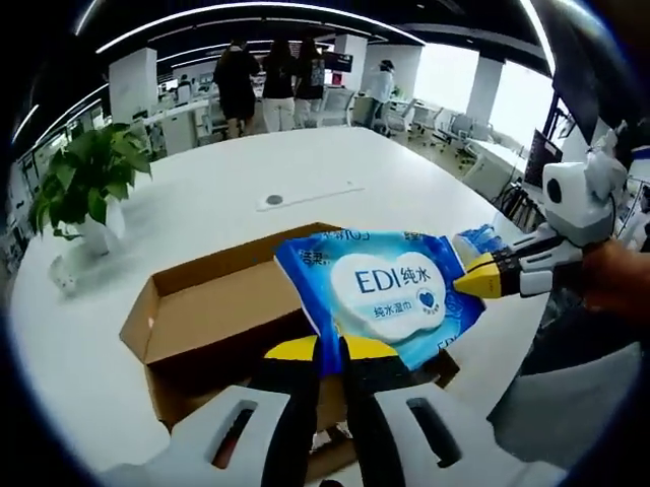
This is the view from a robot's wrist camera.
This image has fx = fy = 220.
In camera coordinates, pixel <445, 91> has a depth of 3.66 m.
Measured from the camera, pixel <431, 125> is 3.61 m away.
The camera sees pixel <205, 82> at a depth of 3.71 m.
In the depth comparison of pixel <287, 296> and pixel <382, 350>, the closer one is pixel <382, 350>.
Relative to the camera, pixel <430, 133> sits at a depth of 3.69 m.
